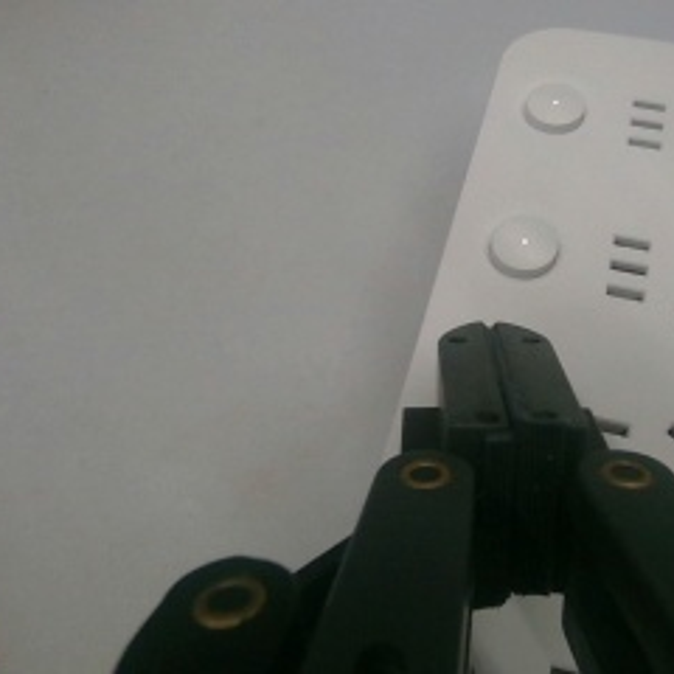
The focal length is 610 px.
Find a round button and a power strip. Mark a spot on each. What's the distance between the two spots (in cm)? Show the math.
Round button: at (526, 245), depth ~ 12.7 cm
Power strip: at (608, 245), depth ~ 12.8 cm
Offset in the image plane ~ 1.7 cm
Depth offset = 12.8 - 12.7 = 0.1 cm
Total distance = sqrt(offset in the image plane**2 + depth offset**2) = sqrt(1.7**2 + 0.1**2) = 1.7 cm
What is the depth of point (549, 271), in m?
0.126
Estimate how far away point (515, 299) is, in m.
0.123
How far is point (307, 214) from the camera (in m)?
0.175
